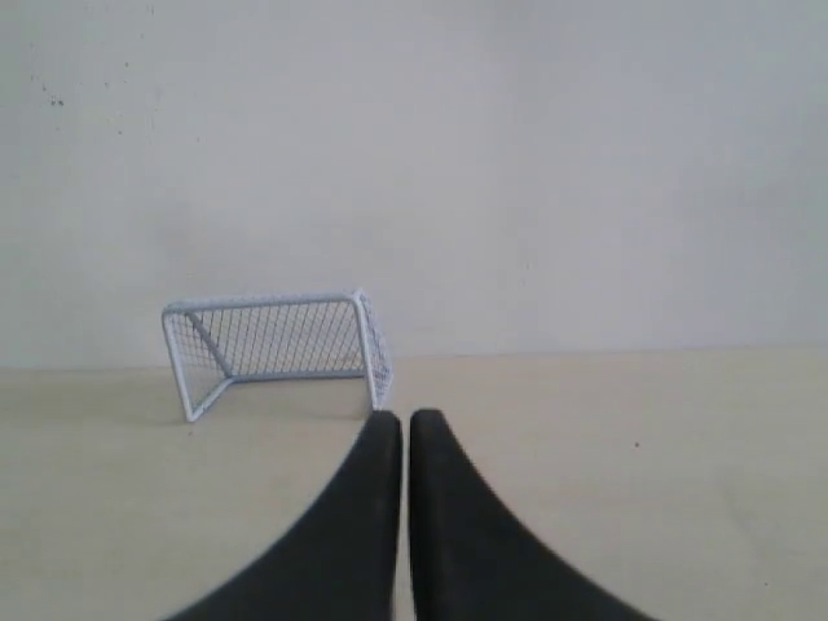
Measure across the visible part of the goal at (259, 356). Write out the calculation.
Real size ~ 21.4 cm
Edges: (171, 362), (385, 348)
Size in the image = sqrt((385 - 171)**2 + (362 - 348)**2) = 214 px
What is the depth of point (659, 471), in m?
0.490
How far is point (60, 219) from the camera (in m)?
0.743
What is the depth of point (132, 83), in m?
0.670
